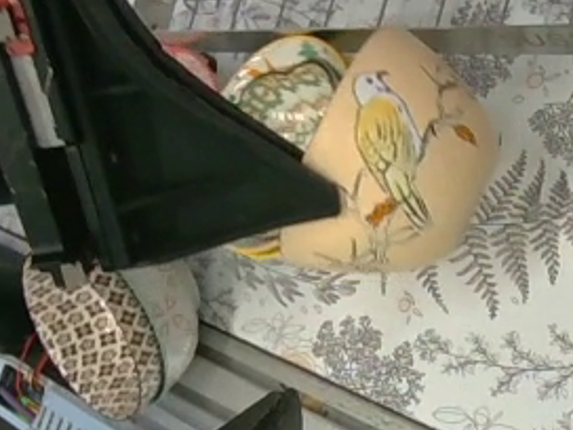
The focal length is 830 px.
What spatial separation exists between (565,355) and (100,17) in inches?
10.37

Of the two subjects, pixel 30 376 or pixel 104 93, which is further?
pixel 30 376

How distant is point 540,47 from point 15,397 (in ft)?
1.528

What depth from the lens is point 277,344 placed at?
0.512m

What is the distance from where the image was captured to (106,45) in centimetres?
27.1

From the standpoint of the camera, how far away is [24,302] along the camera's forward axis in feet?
2.067

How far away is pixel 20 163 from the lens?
27.0 centimetres

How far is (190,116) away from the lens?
289mm

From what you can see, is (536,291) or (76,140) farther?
(536,291)

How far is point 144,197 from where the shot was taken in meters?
0.299

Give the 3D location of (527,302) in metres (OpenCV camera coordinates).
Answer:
(0.124, 0.045, 0.413)

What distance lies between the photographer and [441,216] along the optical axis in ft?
1.075

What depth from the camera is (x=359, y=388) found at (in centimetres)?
46.6

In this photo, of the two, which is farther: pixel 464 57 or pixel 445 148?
pixel 464 57

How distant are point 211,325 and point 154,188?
0.267 m

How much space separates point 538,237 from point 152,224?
0.211 meters

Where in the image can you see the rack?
(441, 38)

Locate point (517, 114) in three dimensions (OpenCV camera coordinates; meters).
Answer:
(0.126, -0.056, 0.445)
